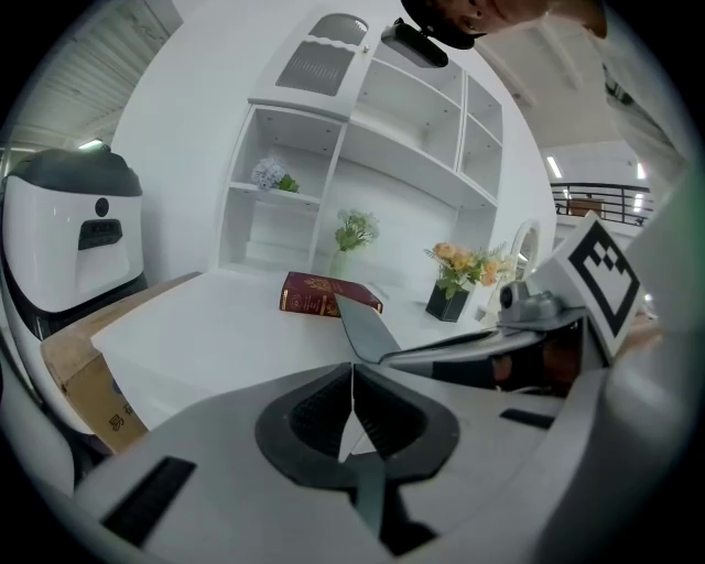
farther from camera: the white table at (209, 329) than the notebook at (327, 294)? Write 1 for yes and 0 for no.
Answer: 0
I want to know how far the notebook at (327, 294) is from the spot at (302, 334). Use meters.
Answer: ~0.106 m
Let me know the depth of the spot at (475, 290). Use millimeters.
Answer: ~664 mm
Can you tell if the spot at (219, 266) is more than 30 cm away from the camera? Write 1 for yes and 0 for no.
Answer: 1
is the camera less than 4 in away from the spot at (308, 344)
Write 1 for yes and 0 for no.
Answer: 0
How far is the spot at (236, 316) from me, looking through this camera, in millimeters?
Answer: ~251 mm
